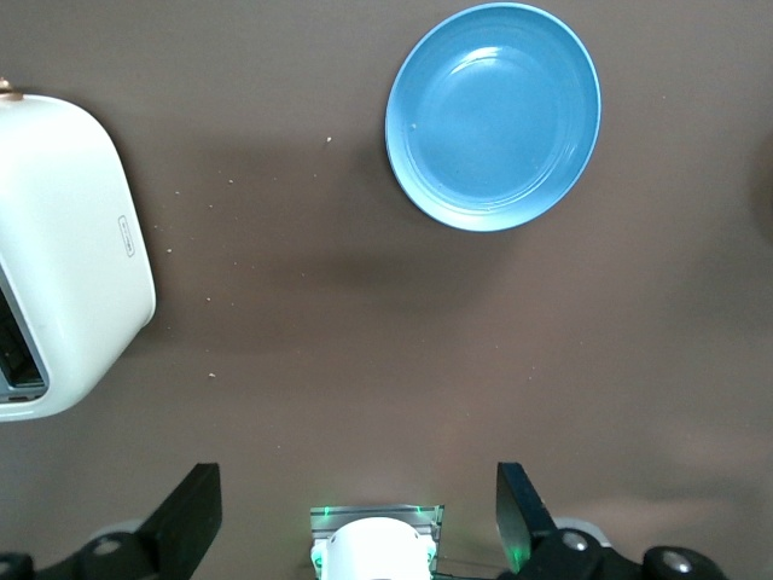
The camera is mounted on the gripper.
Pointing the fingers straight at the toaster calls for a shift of 8.8 inches left and 2.3 inches up.
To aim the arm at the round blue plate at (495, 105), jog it 4.2 inches right and 8.4 inches up.
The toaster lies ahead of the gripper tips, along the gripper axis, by 7.3 inches.
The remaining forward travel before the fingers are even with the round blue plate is 11.4 inches.
